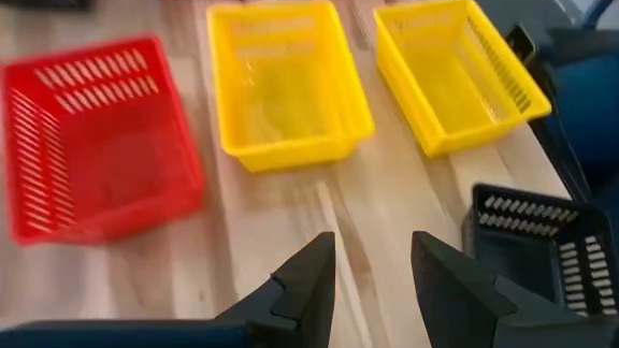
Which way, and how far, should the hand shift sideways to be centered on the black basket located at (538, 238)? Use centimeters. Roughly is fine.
16 centimeters right

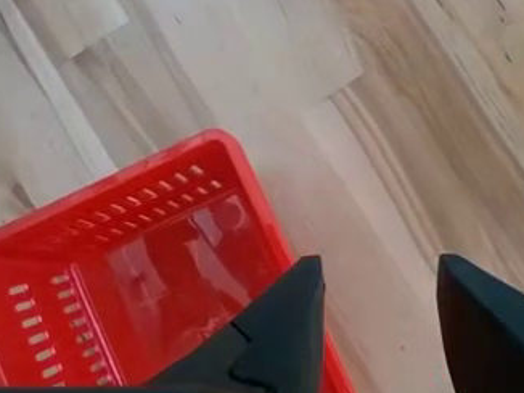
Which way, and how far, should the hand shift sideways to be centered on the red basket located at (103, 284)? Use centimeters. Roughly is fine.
12 centimeters left

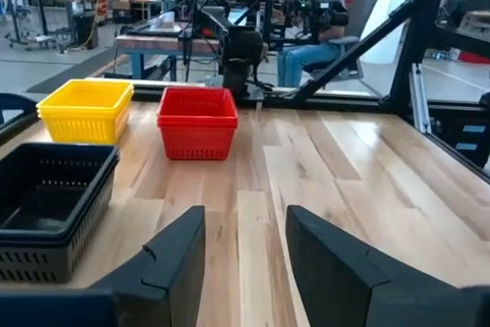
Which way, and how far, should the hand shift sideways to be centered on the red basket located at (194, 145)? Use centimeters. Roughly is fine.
5 centimeters left

